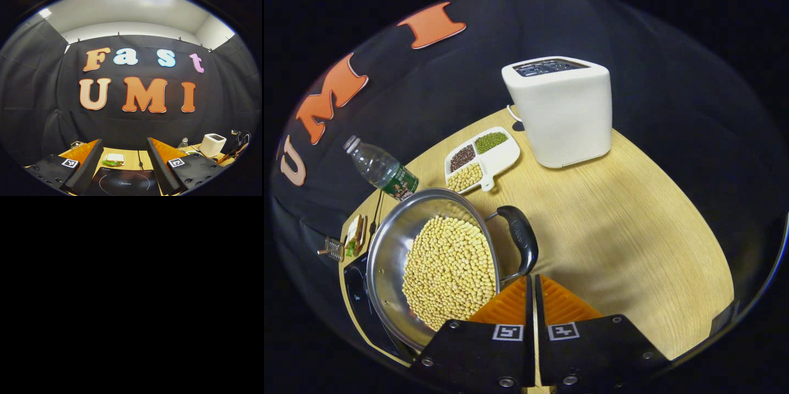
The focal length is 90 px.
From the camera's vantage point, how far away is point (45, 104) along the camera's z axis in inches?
21.87

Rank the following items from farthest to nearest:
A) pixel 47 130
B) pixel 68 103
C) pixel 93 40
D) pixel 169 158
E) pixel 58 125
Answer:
1. pixel 93 40
2. pixel 68 103
3. pixel 58 125
4. pixel 47 130
5. pixel 169 158

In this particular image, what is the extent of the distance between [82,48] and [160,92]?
1.08 metres

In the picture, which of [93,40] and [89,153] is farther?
[93,40]

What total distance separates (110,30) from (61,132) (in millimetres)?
1911

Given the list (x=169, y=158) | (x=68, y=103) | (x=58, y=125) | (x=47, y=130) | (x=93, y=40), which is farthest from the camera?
(x=93, y=40)

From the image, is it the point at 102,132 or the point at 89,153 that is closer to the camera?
the point at 89,153

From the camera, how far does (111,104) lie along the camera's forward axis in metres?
0.76

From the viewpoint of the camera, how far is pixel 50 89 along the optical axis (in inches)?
25.39

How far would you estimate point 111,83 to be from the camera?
780 mm

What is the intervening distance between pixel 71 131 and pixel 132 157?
669 millimetres

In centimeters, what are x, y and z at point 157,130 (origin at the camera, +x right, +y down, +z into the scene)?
(22.6, 30.6, 70.4)

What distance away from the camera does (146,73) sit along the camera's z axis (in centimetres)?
76.5

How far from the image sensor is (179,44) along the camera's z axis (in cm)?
80.3

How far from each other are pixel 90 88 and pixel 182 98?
2.737 ft

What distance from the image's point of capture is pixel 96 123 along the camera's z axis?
0.76m

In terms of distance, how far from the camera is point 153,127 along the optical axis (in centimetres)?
71.1

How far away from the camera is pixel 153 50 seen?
2.636 ft

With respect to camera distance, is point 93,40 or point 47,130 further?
point 93,40

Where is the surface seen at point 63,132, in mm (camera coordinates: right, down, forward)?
(-673, 408, 674)

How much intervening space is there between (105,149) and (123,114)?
379 mm

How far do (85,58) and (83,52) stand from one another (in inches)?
4.80

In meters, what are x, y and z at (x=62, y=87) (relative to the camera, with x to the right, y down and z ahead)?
(-0.705, -0.127, 0.746)
